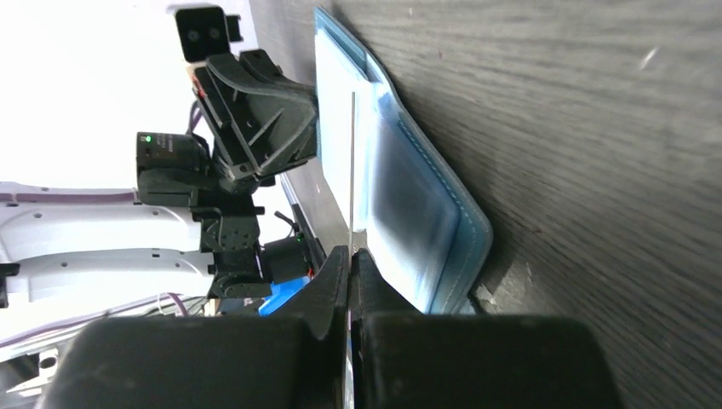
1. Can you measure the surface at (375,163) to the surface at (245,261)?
roughly 363 mm
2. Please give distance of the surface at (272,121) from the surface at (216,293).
roughly 294 mm
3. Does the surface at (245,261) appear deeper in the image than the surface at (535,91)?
yes
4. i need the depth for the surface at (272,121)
roughly 259 mm
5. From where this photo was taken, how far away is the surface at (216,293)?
roughly 468 mm
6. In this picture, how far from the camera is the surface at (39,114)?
roughly 586 mm
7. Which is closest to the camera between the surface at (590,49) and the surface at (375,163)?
the surface at (590,49)
